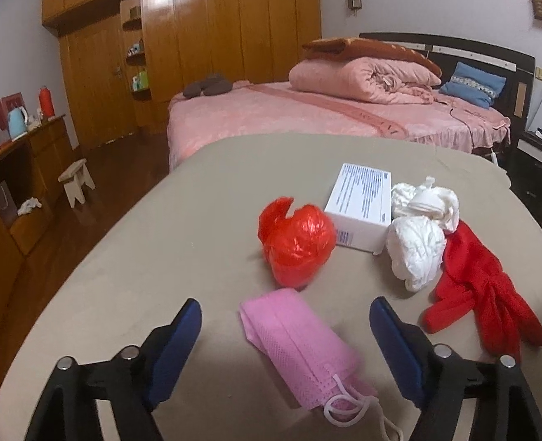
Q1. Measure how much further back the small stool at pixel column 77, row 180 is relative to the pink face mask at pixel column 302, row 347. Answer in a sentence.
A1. It's 132.1cm deeper.

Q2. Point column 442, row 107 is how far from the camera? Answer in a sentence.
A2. Point column 442, row 107 sits about 107.0cm away.

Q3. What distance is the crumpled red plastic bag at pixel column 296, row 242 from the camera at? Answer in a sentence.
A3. That's 15.0cm.

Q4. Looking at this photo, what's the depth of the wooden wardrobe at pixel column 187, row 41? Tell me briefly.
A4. Estimated at 230.3cm.

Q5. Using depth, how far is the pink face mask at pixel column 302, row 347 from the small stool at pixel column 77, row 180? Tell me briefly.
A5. ~199.0cm

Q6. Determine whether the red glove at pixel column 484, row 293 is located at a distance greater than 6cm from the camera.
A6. yes

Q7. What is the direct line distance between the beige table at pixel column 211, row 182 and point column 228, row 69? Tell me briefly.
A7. Approximately 300.1cm.

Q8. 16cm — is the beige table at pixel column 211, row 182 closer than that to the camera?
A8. no

